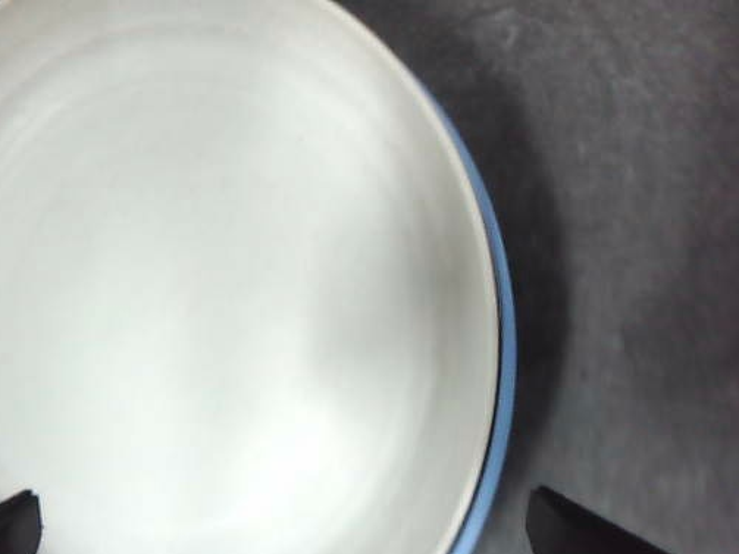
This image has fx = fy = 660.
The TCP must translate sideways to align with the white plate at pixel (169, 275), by 3.7cm left.
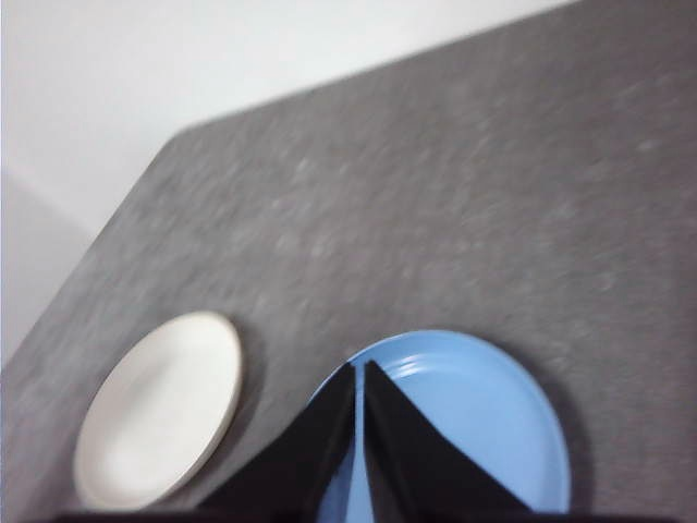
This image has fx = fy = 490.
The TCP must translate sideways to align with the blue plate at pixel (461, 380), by 7.5cm right.
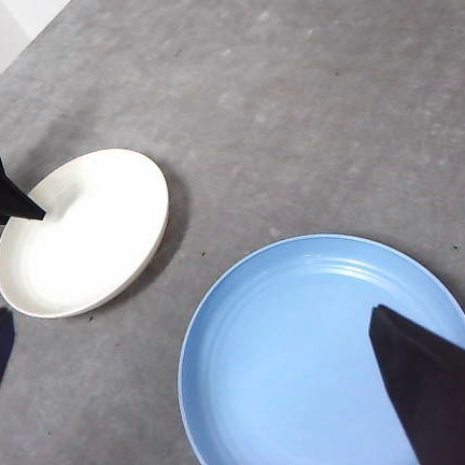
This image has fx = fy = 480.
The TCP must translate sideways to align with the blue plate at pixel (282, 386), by 6.4cm right.
